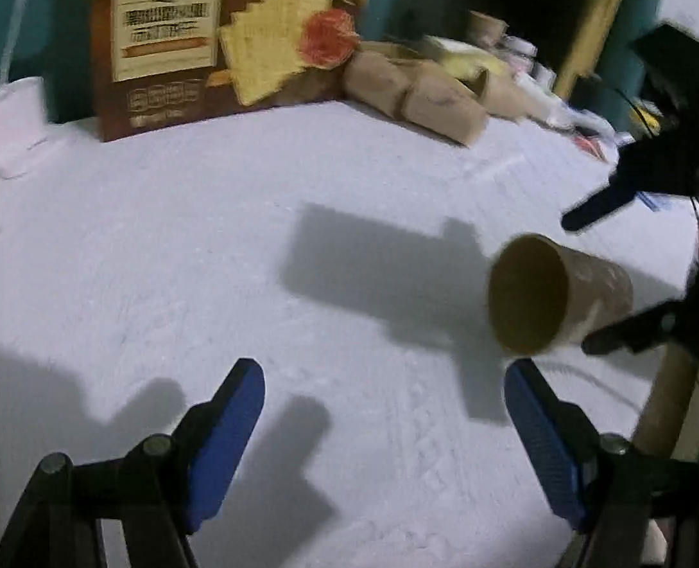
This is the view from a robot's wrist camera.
camera to the brown paper cup near (x=554, y=297) distance pls Answer: about 22.8 cm
how far away is the cracker box near (x=233, y=21) from the camera in this shot Answer: about 33.6 cm
How far would I have to move to get from the cracker box near (x=233, y=21) to pixel (x=646, y=491) in a straight line? Answer: about 46.1 cm
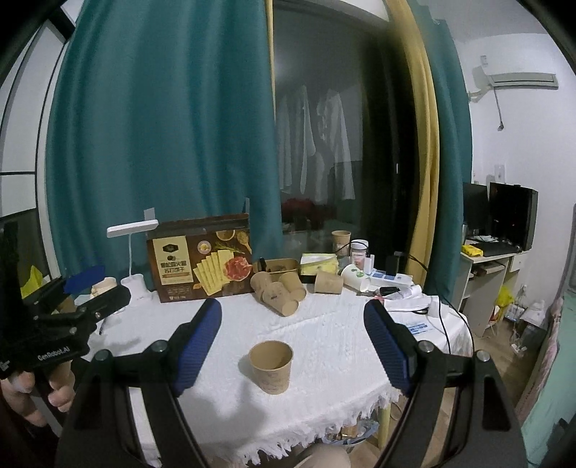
camera to the teal curtain near (x=161, y=126) distance pls Answer: about 56.2 cm
how far away is pixel (x=218, y=382) from the camera in this shot Answer: about 34.1 cm
How far would I have to move to get from the teal curtain near (x=161, y=126) to the white desk lamp near (x=131, y=230) in a straight line? Answer: about 36.3 cm
